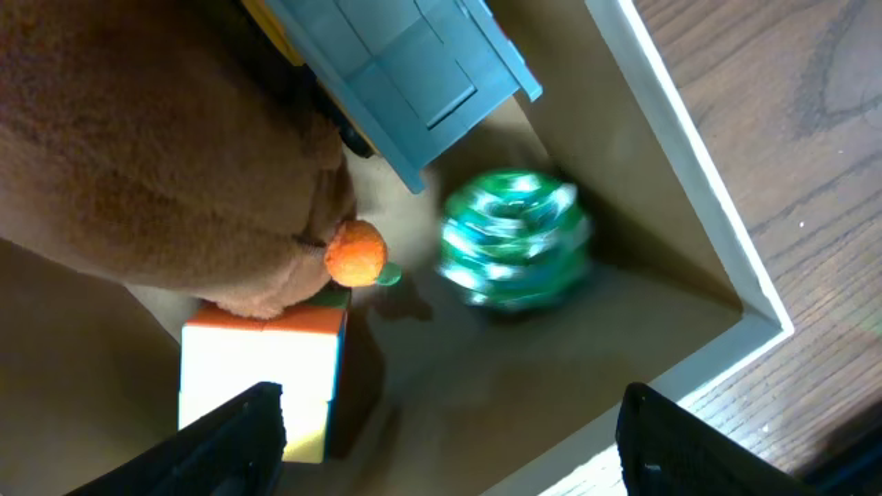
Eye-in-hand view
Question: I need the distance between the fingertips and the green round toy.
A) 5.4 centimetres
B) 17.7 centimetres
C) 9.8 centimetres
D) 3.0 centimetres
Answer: C) 9.8 centimetres

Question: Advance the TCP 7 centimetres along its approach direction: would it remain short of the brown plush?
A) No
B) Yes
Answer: A) No

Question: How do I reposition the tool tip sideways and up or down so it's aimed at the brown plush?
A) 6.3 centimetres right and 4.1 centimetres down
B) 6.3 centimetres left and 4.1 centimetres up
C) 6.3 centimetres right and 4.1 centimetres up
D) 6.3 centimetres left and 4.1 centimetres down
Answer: B) 6.3 centimetres left and 4.1 centimetres up

